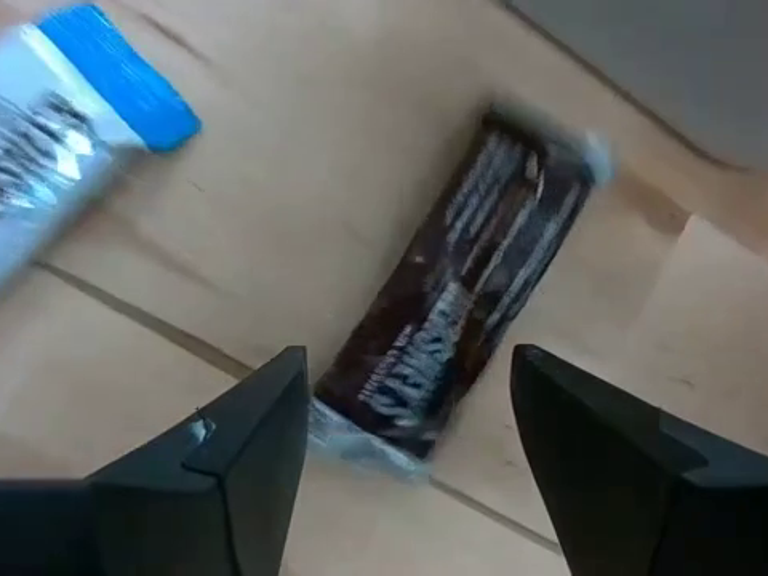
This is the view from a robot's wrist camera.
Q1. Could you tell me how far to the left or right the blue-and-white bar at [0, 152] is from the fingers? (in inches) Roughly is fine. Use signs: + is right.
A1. -3

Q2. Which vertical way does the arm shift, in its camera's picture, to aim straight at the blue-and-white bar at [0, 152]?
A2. up

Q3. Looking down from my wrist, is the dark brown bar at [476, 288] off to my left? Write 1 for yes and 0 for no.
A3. 0

